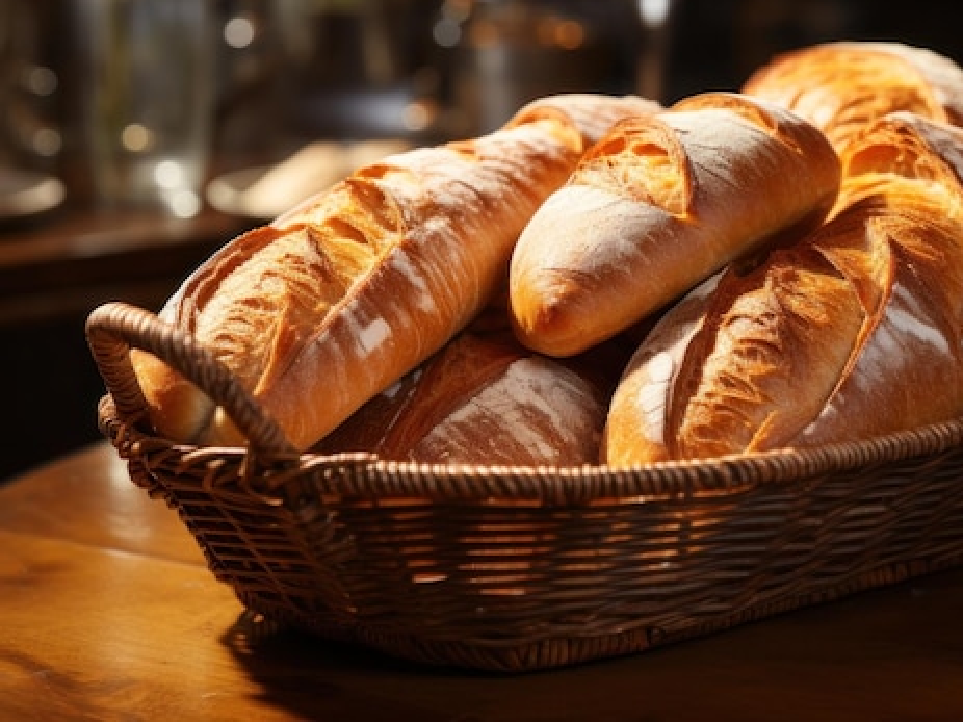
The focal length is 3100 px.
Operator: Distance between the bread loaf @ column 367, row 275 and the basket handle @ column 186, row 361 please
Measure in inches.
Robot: ~5.9 inches
